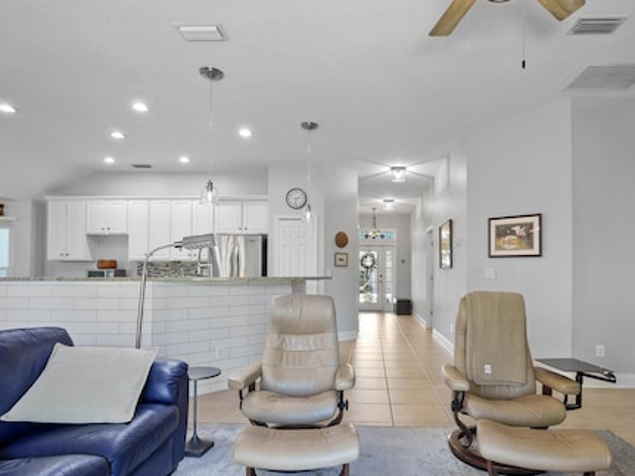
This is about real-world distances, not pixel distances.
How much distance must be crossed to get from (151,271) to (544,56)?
21.2 feet

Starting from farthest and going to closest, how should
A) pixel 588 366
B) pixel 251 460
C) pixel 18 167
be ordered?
pixel 18 167 > pixel 588 366 > pixel 251 460

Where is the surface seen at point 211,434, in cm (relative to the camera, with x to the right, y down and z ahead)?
(-74, 141, 269)

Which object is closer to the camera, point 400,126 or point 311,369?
point 311,369

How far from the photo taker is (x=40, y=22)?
303cm

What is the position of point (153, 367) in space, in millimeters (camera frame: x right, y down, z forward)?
(-917, 756, 2232)

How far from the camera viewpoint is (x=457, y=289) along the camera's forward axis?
4.93 m

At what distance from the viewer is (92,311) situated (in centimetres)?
338

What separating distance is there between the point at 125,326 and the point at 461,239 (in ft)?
12.4

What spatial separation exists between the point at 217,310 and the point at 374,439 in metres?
2.08

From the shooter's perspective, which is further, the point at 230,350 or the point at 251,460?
the point at 230,350

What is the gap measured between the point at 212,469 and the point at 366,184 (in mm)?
6204

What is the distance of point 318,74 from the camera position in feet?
11.6

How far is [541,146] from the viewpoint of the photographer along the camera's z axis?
3.84 metres

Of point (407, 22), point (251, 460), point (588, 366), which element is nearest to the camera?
point (251, 460)

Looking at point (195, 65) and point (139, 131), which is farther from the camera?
point (139, 131)

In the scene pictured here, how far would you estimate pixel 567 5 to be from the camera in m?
2.01

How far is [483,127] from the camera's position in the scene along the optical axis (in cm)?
433

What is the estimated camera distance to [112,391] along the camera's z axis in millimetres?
1960

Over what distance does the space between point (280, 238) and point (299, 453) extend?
4.79 m

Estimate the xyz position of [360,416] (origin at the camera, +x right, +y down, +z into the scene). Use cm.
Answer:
(36, 146, 294)

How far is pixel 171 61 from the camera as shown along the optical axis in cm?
346

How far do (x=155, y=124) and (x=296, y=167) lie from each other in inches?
84.7
